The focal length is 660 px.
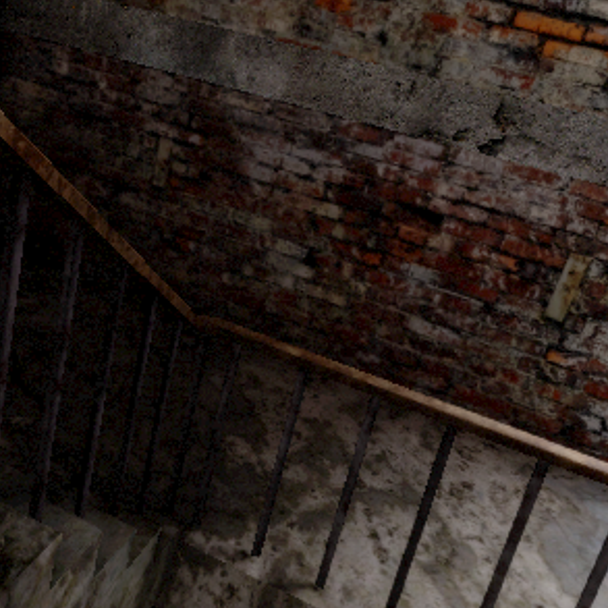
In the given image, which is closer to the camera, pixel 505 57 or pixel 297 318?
pixel 505 57

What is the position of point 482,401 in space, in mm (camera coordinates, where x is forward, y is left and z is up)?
(3660, -927, -484)

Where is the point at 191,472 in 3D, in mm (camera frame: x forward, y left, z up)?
(2786, 463, -662)

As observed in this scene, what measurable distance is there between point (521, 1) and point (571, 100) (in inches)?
20.3

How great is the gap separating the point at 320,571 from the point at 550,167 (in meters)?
2.07

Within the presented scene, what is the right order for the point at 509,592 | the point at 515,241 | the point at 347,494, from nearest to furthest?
the point at 347,494
the point at 509,592
the point at 515,241

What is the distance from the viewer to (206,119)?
3604mm

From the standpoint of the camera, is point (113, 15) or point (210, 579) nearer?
point (210, 579)

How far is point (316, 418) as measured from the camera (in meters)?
3.39

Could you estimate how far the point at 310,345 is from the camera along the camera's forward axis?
3.85 m

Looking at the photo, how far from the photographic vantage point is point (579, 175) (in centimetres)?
316

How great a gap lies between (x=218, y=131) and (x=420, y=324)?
5.00 feet

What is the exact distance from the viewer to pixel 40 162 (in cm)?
109

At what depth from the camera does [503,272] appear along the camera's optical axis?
341cm

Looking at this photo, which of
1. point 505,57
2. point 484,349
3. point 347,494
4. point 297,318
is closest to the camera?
point 347,494

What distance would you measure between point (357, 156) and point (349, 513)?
67.7 inches

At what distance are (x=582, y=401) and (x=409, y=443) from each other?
899 millimetres

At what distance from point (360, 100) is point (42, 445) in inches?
95.9

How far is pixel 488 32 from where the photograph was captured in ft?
10.1

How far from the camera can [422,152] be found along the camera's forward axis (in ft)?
10.9

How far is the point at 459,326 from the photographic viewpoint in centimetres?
356

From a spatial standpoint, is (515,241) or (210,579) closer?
(210,579)

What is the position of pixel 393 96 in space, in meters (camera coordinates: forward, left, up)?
(3.28, -0.45, 1.06)
